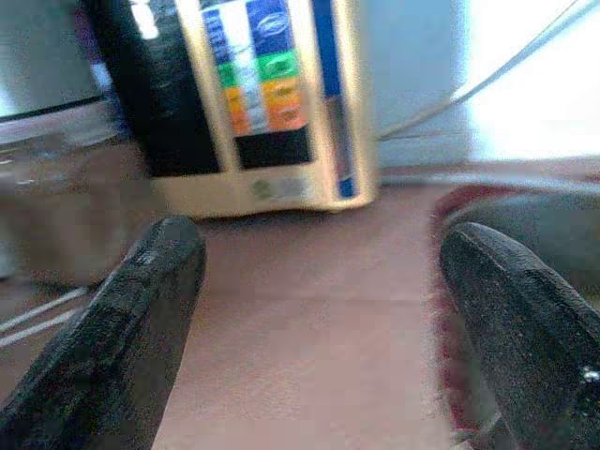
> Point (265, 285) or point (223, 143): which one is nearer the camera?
point (265, 285)
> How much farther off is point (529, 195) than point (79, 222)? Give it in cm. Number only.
8
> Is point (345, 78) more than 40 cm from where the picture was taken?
No
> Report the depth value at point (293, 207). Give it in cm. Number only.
36
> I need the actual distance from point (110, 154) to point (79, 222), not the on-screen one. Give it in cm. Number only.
6
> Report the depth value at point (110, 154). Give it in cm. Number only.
31
